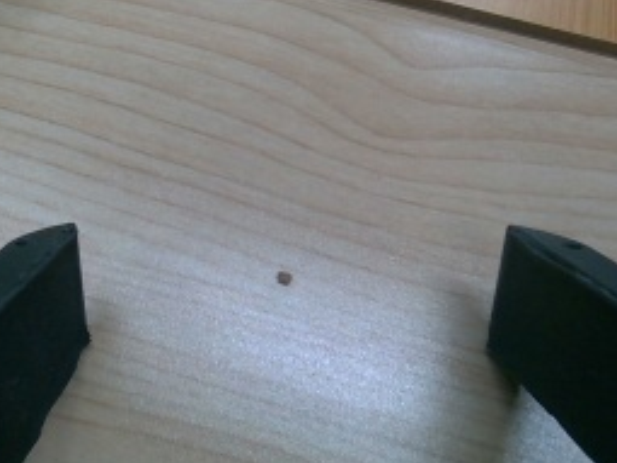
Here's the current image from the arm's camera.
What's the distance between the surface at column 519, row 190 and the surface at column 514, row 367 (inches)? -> 1.8 inches
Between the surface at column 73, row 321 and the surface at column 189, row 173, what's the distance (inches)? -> 1.9 inches
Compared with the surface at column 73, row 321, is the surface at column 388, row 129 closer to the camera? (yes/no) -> no
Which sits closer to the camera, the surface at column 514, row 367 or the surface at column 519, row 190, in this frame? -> the surface at column 514, row 367
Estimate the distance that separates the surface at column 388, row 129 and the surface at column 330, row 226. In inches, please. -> 1.2 inches
